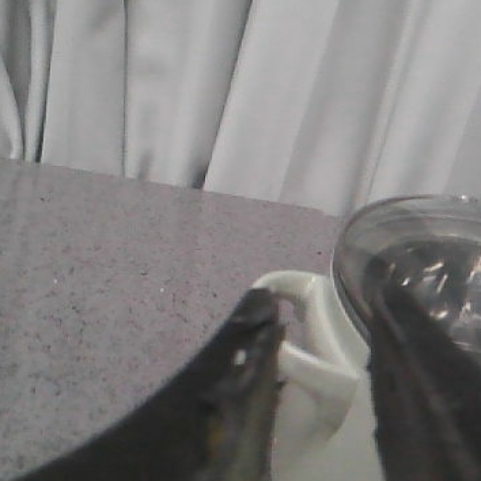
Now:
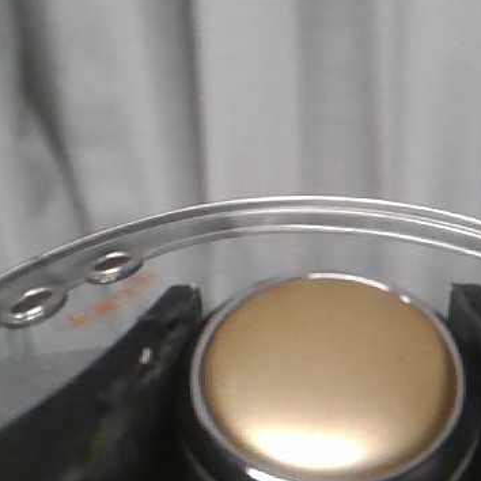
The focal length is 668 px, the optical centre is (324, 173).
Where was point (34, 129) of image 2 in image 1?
out of view
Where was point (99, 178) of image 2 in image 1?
[153, 22]
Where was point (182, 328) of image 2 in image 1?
on the gripper
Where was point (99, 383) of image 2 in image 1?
on the gripper
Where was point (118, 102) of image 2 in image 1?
out of view
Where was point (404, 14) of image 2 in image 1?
out of view
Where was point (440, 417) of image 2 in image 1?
moved
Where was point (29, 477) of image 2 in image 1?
on the gripper
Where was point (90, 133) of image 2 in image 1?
out of view
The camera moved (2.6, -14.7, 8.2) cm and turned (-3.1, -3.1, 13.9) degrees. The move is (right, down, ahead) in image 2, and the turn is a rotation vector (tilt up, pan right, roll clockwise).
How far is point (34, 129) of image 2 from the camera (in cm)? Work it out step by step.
Match in image 1: out of view, so can't triangulate
Depth by eye ≈ 53.0 cm
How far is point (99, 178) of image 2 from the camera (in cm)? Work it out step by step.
Match in image 1: (153, 22)
Lens distortion: small
With the camera's turn undone = (153, 22) rotated by (3.1, 3.1, -13.9) degrees = (154, 28)
Shift in y = 28 − 178 = -150 px
Pixels from centre = 28 − 173 = -145 px
Depth = (focal length × move down − pixels from centre × move ahead) / shift = (668 × (-14.7) − (-145) × 8.2) / (-150) = (-9819.6 − (-1189)) / (-150) = -8630.6 / (-150) = 57.5 cm
